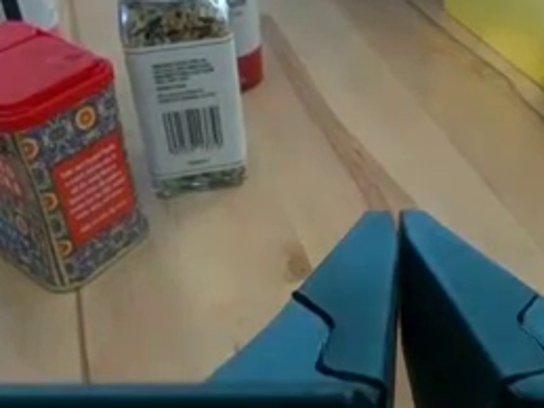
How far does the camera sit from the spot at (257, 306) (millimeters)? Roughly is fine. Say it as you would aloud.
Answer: Two hundred sixty millimetres.
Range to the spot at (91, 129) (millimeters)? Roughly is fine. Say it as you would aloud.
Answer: Two hundred forty-two millimetres.
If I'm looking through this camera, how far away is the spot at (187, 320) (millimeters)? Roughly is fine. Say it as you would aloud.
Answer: Two hundred fifty-six millimetres.
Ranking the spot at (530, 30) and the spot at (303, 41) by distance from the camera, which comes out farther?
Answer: The spot at (303, 41).
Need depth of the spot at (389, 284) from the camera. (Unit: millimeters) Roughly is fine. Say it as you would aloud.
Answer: Seventy-eight millimetres.
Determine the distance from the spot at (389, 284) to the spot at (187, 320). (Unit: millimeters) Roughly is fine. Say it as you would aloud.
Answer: One hundred eighty-six millimetres.
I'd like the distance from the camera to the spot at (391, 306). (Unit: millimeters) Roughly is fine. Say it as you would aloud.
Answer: Seventy-five millimetres.
